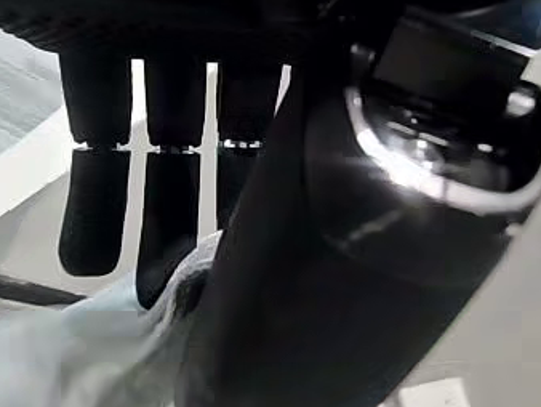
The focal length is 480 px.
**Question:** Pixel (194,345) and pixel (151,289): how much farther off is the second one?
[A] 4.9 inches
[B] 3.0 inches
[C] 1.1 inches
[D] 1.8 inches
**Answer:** [C]

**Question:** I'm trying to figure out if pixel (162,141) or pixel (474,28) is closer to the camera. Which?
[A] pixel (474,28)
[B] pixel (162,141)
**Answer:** [A]

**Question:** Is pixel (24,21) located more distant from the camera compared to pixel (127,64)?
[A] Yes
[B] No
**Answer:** [B]

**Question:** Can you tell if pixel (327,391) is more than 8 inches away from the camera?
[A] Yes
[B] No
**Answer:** [B]

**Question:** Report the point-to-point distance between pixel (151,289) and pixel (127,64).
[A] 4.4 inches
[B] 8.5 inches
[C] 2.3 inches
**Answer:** [C]

